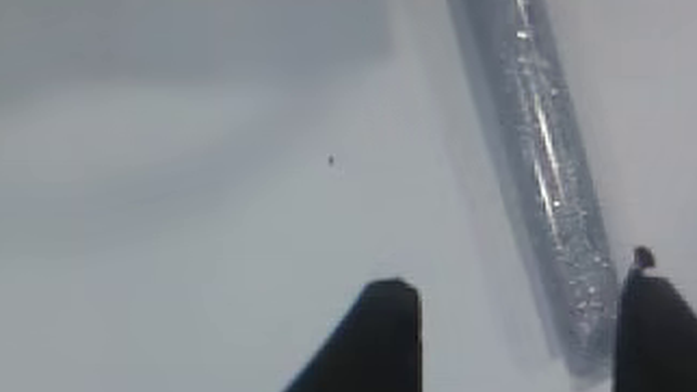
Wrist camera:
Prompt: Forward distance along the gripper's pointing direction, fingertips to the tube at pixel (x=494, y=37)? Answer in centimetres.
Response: Approx. 7.5cm.

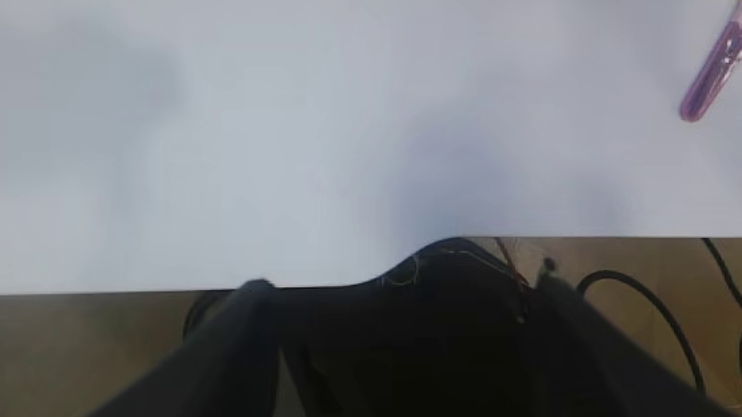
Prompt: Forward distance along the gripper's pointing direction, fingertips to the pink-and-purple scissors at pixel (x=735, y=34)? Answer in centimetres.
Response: Approx. 30.8cm.

